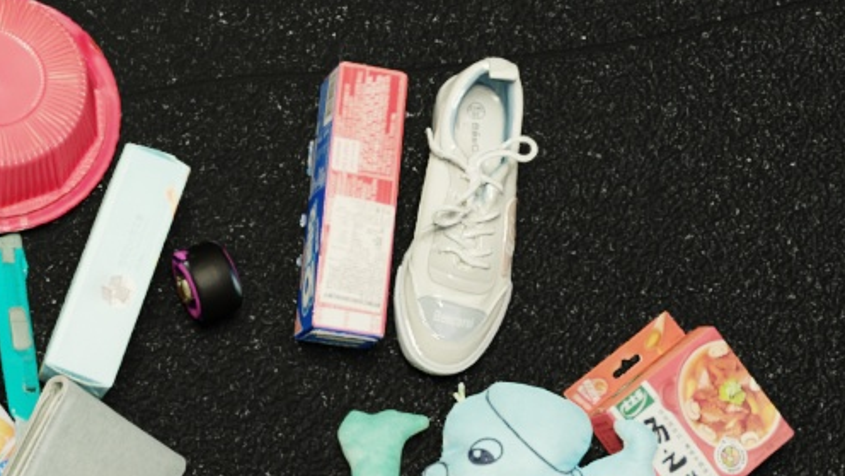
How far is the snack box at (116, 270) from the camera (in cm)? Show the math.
Edge pixels: (159, 150), (74, 382)
Real size ≈ 17.5 cm
Apparent size = √((159 - 74)² + (382 - 150)²) = 247 px
Focal length ≈ 1560 px
Depth = focal length × real size / apparent size = 1560 × 17.5 / 247 = 110.5 cm
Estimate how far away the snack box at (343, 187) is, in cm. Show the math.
Edge pixels: (363, 64), (338, 345)
Real size ≈ 21.0 cm
Apparent size = √((363 - 338)² + (345 - 64)²) = 282 px
Depth = focal length × real size / apparent size = 1560 × 21.0 / 282 = 116.2 cm
